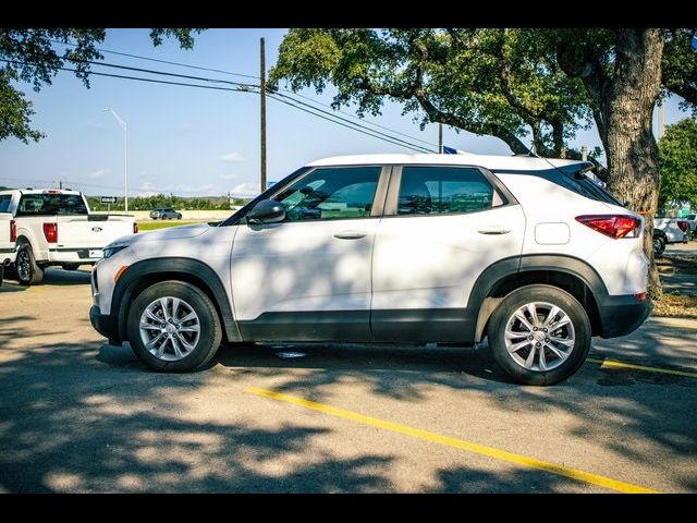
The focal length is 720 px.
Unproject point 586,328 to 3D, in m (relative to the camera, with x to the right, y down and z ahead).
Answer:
(1.90, 0.53, 5.71)

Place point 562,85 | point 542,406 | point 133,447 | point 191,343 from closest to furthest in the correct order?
point 133,447 < point 542,406 < point 191,343 < point 562,85

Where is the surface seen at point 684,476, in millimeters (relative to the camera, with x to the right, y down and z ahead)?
(1834, 1174, 3902)

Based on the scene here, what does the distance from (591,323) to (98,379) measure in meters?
4.22

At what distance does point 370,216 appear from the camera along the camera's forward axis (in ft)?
19.8

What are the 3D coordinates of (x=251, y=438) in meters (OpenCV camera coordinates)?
(-0.62, 1.12, 4.54)

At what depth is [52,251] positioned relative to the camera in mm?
14312

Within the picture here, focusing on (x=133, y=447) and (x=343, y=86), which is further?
(x=343, y=86)

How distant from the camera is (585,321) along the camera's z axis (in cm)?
571

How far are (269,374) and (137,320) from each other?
4.06 feet

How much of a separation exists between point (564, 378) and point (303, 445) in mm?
2514

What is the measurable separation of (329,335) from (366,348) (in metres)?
1.69

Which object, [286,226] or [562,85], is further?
[562,85]

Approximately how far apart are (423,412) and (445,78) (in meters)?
22.0

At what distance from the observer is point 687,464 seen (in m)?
4.09

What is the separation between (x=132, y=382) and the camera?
5977mm

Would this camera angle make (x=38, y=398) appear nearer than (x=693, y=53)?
Yes

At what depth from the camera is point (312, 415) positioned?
5055mm

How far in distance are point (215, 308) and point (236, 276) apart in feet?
1.23

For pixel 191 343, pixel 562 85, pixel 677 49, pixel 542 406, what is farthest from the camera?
pixel 562 85

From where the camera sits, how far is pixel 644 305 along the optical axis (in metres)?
5.84

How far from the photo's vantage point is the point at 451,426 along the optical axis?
4.82 metres

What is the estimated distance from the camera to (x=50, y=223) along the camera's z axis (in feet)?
46.8
